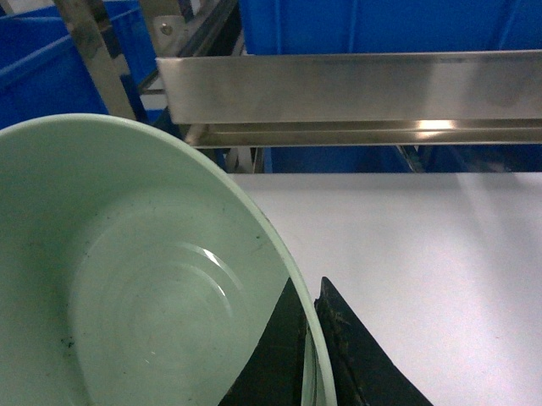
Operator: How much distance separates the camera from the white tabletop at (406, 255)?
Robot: 38.8 cm
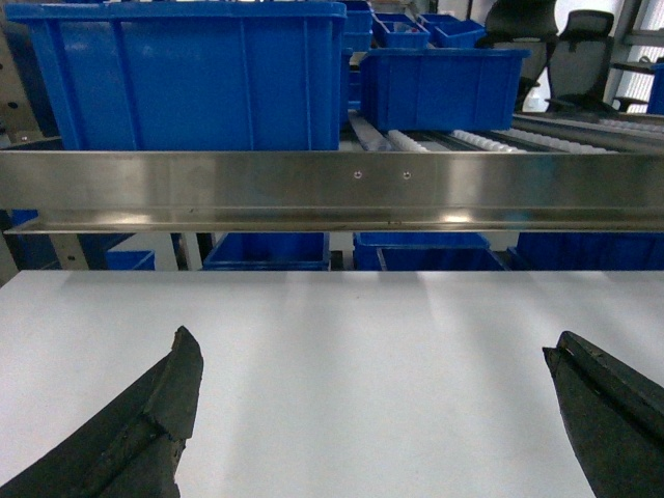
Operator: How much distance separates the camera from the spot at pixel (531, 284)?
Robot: 58.2 cm
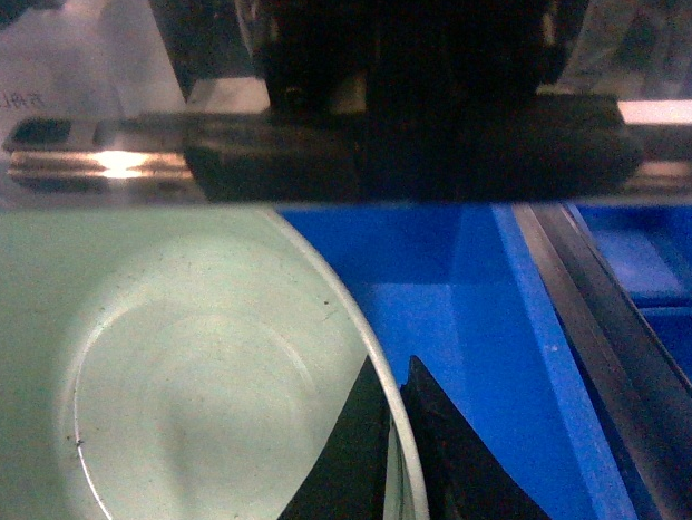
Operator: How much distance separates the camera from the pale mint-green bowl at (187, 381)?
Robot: 11.4 cm
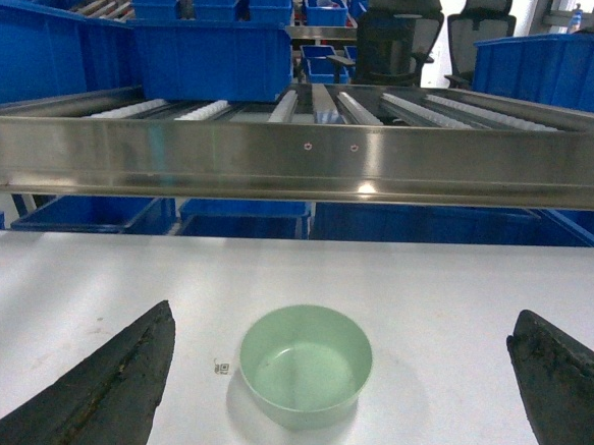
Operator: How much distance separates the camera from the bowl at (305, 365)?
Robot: 40.0 cm
